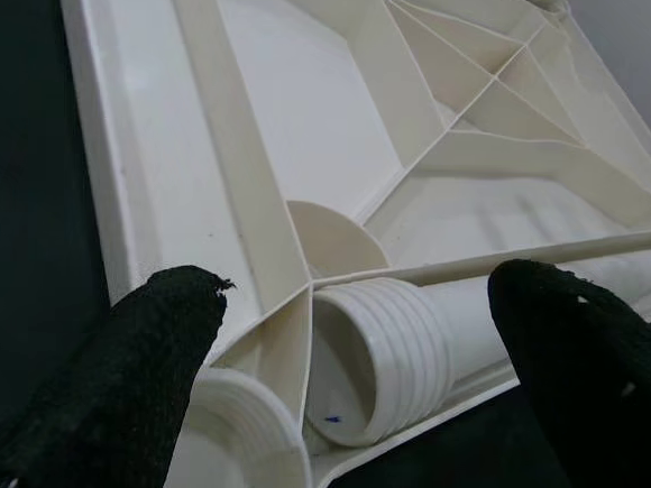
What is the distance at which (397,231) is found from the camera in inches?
9.40

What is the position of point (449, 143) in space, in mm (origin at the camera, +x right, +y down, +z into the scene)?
(70, -57, 257)

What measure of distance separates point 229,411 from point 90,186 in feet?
0.30

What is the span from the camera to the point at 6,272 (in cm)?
13.3

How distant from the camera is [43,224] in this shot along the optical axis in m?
0.14

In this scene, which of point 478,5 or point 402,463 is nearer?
point 402,463

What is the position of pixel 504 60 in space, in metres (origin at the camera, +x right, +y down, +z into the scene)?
(0.147, -0.151, 0.374)

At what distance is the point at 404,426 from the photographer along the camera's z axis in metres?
0.15

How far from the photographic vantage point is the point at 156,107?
7.30 inches

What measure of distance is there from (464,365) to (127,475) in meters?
0.13

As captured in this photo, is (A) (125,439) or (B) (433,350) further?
(B) (433,350)

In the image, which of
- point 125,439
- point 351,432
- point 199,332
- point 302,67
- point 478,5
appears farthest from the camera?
point 478,5

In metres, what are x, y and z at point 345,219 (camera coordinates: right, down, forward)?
(0.008, -0.010, 0.183)

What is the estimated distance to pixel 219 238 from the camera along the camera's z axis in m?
0.17

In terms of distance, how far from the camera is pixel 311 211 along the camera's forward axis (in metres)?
0.18

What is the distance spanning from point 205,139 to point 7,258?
0.09 metres

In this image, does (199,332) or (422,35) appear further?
(422,35)

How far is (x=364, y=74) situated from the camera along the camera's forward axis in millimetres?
275

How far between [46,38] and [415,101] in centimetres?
17.9

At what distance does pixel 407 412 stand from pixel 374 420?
0.01 m

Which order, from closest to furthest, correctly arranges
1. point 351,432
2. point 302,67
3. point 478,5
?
1. point 351,432
2. point 302,67
3. point 478,5

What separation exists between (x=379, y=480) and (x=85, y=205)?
0.14 m

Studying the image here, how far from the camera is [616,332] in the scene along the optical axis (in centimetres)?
6.6
